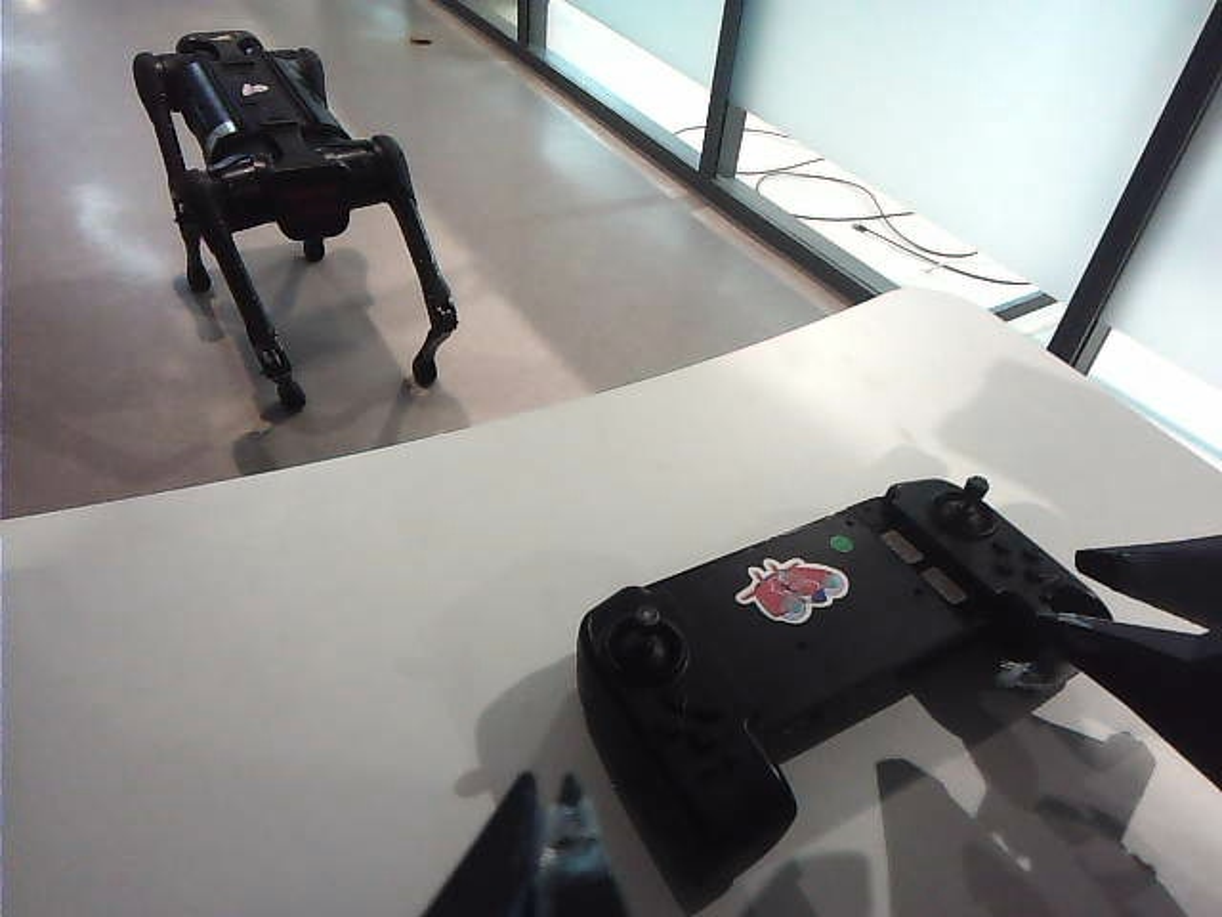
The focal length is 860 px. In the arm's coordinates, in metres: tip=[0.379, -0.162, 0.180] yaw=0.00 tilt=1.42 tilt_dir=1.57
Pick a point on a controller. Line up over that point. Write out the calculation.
Controller: pixel (715, 669)
Going straight down, the gripper lands: below the image
Gap right in the image: about 0.046 m
Gap up in the image: about 0.164 m
Image right, in the arm's axes = (cos(yaw), sin(yaw)) = (cos(0.00), sin(0.00)) = (1.000, 0.000)
Image up, in the arm's axes = (-sin(yaw), cos(yaw)) = (0.000, 1.000)
Move = gap right * image right + gap up * image up = 0.046 * (1.000, 0.000) + 0.164 * (0.000, 1.000) = (0.046, 0.164) m
New position = tip + move = (0.379, -0.162) + (0.046, 0.164) = (0.425, 0.002) m
Distance to move = sqrt(0.046^2 + 0.164^2) = 0.170 m
Lined up before the move (within 0.02 m)? 0.170 >= 0.02, so no
